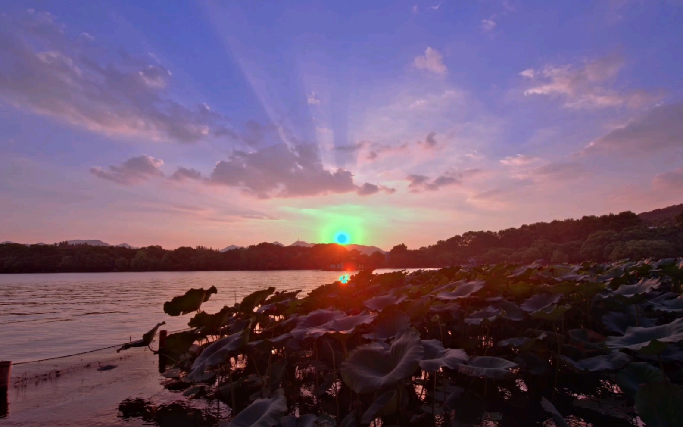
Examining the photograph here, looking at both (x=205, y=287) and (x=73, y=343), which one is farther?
(x=205, y=287)

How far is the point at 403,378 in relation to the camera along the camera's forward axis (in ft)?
8.95

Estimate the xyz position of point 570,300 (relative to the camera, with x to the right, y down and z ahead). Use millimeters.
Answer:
(2921, 1111, 4826)

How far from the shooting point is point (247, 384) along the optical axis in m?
5.01

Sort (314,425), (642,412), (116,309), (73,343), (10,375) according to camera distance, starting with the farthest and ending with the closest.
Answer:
1. (116,309)
2. (73,343)
3. (10,375)
4. (314,425)
5. (642,412)

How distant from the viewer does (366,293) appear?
6.58 m

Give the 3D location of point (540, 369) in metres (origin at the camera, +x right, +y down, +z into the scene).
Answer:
(1.90, 1.49, 3.61)

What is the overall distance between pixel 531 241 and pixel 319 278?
38739 millimetres

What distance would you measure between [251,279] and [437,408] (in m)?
50.8

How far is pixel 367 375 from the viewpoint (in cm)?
258

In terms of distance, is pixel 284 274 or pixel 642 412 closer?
pixel 642 412

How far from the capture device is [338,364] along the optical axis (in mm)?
4092

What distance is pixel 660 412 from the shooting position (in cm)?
227

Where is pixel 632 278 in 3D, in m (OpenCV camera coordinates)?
(5.10, 1.15, 6.62)

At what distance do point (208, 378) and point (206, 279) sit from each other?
172ft

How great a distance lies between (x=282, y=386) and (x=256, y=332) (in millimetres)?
1394

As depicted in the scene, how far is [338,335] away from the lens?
3.33m

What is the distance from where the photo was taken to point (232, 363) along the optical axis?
701cm

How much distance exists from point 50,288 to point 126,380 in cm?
3837

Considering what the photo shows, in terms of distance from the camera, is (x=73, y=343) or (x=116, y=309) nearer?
(x=73, y=343)

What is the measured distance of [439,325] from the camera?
4.22 meters

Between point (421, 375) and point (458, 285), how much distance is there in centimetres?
125

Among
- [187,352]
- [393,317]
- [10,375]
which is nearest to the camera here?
[393,317]
